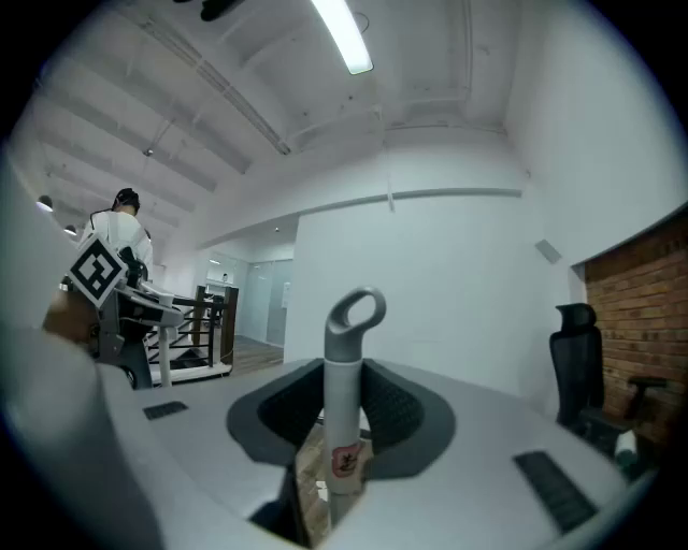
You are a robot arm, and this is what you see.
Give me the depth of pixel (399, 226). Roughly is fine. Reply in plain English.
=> It's 1.3 m away.
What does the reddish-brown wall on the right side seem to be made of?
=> Brick
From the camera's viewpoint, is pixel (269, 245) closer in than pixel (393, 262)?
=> No
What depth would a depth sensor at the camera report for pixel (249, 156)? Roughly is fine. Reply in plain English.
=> It's about 2.2 m away.
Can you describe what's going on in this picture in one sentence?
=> A fisheye view of a white-walled indoor space shows a grey-and-white handle with a looped top standing upright in the foreground, with a person in a white top at the left and a black office chair at the right.
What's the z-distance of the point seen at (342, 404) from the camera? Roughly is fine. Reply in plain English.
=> 0.1 m, roughly.
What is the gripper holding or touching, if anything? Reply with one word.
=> Handle
